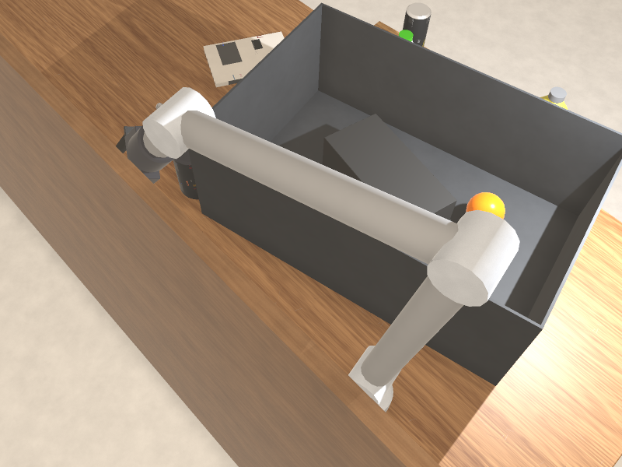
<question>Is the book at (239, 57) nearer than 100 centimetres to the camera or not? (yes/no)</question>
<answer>No</answer>
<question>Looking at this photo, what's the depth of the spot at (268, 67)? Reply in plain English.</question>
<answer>About 109 centimetres from the camera.</answer>
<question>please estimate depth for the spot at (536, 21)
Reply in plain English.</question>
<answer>Approximately 254 centimetres.</answer>
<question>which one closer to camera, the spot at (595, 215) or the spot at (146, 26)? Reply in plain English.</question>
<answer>The nearer one is the spot at (595, 215).</answer>
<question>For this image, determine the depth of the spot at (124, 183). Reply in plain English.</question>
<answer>Somewhere near 64 centimetres.</answer>
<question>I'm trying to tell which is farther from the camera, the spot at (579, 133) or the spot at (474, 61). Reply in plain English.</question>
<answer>the spot at (474, 61)</answer>
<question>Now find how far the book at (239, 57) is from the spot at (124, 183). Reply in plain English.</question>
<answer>About 81 centimetres apart.</answer>
